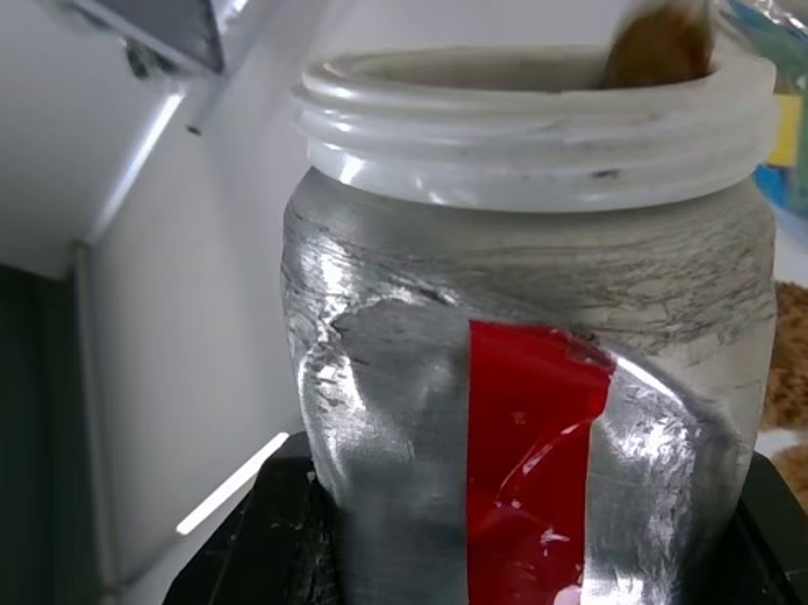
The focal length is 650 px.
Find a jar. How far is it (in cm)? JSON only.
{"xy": [530, 310], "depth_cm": 5.6}
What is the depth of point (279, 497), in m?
0.073
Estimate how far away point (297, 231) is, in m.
0.064
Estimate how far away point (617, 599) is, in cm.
6.7
